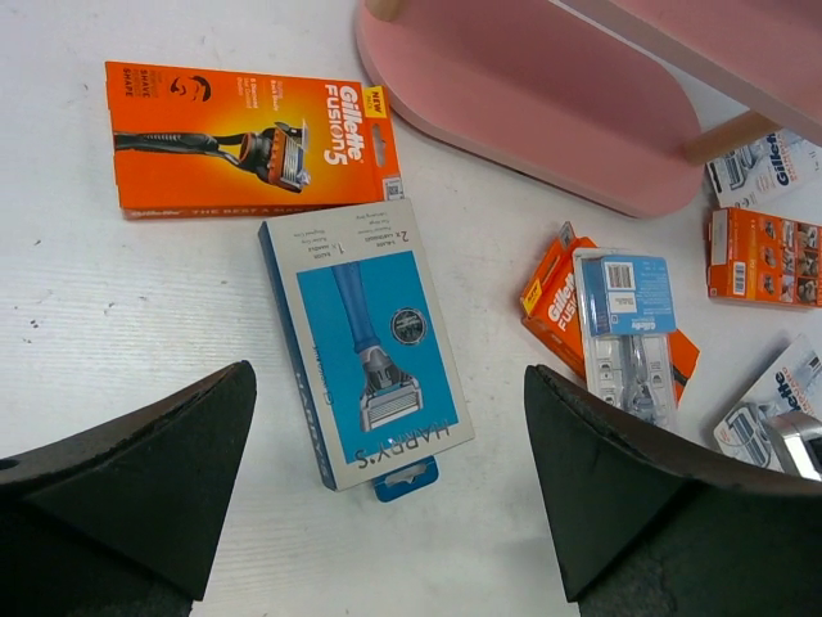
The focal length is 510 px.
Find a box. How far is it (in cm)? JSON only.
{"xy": [209, 142], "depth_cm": 34.1}
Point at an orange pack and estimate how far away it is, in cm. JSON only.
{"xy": [763, 253], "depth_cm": 55.5}
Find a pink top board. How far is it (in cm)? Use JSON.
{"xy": [529, 89], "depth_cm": 45.6}
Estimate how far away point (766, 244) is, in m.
0.558
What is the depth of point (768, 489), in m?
0.060
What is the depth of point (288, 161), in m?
0.361
